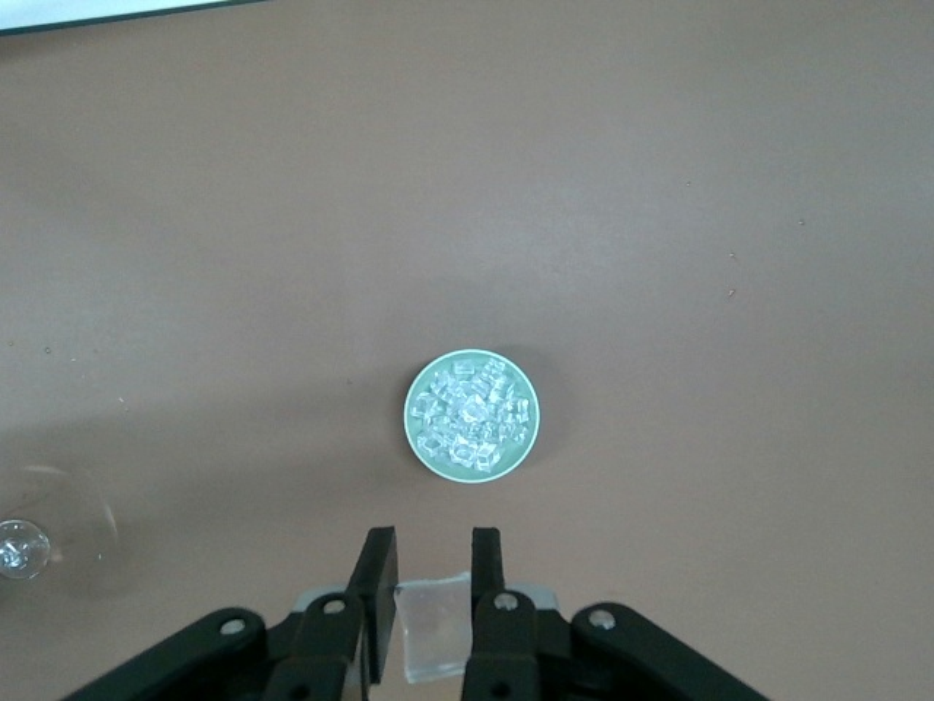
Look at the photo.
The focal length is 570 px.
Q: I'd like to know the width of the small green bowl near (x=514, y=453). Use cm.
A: ~13.4 centimeters
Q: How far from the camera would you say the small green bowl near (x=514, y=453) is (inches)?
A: ~22.5 inches
